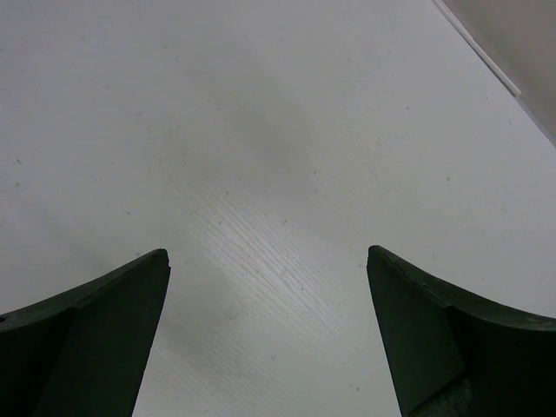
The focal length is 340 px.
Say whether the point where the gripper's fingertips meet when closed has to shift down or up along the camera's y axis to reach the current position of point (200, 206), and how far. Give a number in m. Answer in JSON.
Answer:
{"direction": "up", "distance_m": 0.023}

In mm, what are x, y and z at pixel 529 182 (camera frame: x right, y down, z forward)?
(315, -36, 428)

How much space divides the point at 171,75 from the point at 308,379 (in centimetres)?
30.1

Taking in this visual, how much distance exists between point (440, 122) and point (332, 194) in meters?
0.172

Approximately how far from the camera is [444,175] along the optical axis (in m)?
0.387

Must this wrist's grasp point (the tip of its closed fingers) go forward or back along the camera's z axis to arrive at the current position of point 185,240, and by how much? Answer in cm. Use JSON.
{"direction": "forward", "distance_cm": 14.3}

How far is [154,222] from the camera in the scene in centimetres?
28.7

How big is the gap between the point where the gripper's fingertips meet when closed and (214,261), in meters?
0.158

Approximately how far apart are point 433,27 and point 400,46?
64 millimetres

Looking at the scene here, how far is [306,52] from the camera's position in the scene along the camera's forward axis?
36.0 centimetres

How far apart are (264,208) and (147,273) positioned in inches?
7.75

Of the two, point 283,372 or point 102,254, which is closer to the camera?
point 102,254

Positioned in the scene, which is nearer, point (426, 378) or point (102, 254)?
point (426, 378)

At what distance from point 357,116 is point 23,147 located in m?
0.305

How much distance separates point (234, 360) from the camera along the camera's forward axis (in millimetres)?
287

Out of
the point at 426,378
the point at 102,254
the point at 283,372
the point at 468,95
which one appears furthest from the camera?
the point at 468,95

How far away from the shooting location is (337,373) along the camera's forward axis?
1.021 ft

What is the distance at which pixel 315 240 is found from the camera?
327mm

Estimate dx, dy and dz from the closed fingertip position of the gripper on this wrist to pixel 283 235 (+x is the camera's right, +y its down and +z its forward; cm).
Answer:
(0.9, 0.4, 16.9)

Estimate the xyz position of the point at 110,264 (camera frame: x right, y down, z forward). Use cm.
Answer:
(-13.5, 4.3, 27.2)

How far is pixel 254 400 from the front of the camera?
286 millimetres

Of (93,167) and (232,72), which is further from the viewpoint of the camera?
(232,72)

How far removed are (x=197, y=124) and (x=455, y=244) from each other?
0.981 feet

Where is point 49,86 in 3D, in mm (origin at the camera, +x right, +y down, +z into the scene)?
(-190, -103, 280)

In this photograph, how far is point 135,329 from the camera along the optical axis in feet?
0.376

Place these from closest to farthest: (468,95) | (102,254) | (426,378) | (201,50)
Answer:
(426,378), (102,254), (201,50), (468,95)

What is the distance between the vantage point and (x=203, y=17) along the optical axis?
33.1cm
